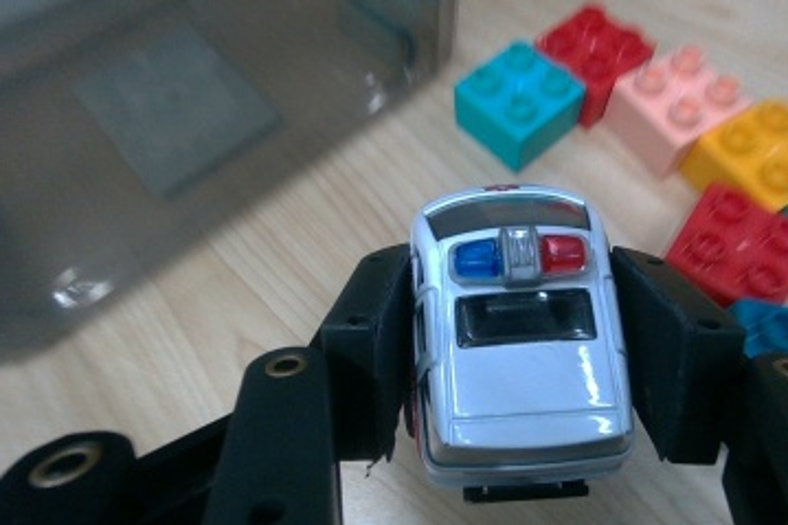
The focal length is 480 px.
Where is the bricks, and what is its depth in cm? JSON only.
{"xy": [723, 141], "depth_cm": 14.4}
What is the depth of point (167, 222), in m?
0.158
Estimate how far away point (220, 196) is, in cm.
16.3
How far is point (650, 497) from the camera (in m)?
0.122
